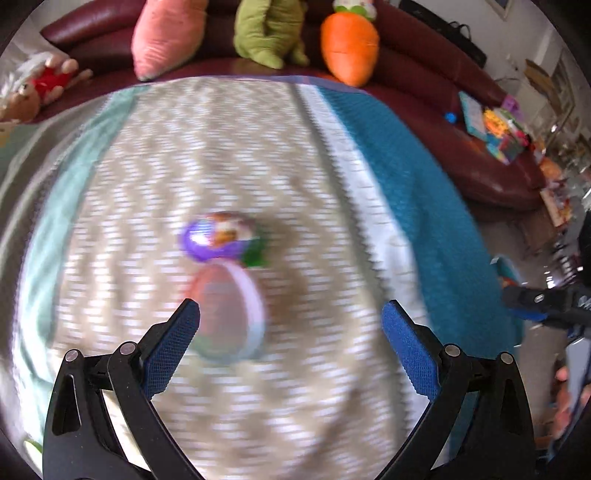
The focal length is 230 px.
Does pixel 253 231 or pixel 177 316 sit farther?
pixel 253 231

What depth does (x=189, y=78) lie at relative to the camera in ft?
1.017

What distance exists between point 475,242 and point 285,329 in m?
0.302

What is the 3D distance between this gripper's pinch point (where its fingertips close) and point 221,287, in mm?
50

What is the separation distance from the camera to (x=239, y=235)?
15.9 cm

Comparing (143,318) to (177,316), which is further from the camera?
(143,318)

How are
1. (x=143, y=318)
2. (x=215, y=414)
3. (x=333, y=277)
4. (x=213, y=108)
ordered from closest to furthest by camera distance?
(x=215, y=414) → (x=143, y=318) → (x=333, y=277) → (x=213, y=108)

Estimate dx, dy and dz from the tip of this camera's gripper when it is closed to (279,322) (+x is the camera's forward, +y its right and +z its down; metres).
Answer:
(0.024, -0.008, 0.025)

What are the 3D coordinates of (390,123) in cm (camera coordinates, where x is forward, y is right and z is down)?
(37.2, 19.5, -22.5)

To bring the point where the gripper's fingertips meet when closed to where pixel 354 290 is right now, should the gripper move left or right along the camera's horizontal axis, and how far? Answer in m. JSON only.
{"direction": "right", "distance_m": 0.053}

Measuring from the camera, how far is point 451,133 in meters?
0.668

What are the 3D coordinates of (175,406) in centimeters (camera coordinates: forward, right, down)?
(10.4, -7.4, 10.9)

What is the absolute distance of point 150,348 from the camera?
63 mm

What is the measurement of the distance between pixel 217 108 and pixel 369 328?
1.086ft

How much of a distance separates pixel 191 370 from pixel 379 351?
0.140 meters

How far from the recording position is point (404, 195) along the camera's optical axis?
25.6cm

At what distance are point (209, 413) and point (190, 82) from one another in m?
0.457

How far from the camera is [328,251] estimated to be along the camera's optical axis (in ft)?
0.638

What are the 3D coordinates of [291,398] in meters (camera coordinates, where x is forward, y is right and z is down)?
(0.127, 0.001, 0.108)

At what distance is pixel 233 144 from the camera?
24.0 cm

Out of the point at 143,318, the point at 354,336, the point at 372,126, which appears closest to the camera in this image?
the point at 143,318

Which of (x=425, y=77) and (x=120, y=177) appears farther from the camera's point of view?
(x=425, y=77)

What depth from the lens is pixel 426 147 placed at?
1.818ft

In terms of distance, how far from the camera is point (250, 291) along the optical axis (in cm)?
14.8

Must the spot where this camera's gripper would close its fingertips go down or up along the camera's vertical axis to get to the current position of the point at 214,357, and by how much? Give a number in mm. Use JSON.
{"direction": "down", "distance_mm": 44}

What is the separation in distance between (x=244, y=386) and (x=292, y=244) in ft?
0.387

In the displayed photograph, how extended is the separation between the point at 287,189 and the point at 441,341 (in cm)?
21.6
